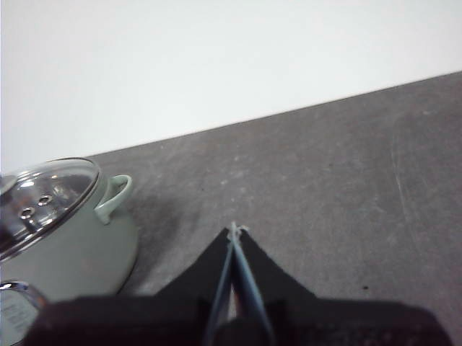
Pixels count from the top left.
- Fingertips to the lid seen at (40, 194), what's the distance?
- roughly 42.1 cm
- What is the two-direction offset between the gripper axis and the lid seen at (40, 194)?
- 27.2 cm to the left, 12.1 cm down
